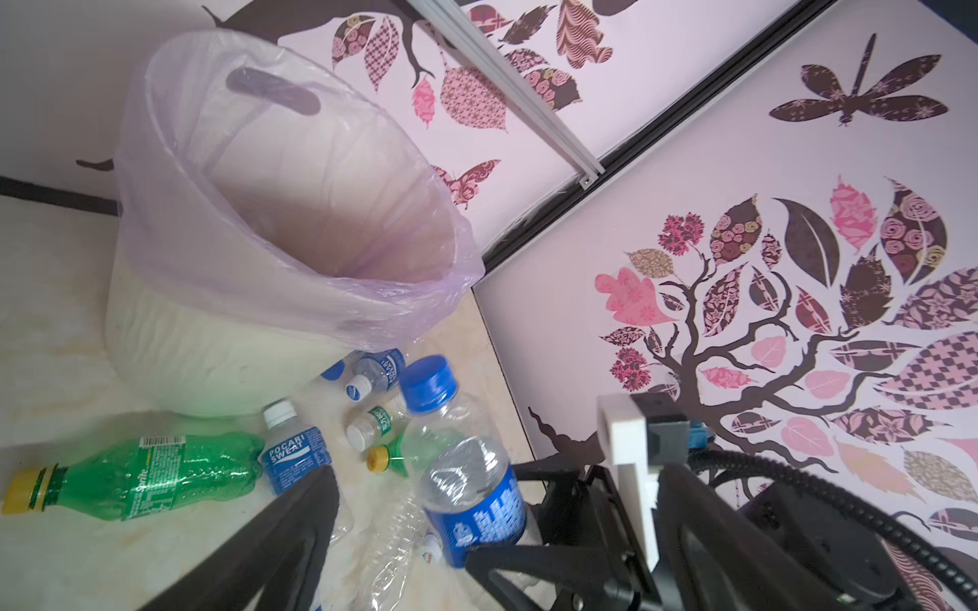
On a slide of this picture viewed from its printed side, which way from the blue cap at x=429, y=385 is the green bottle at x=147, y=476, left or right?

left

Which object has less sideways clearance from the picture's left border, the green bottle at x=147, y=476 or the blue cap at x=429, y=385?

the green bottle

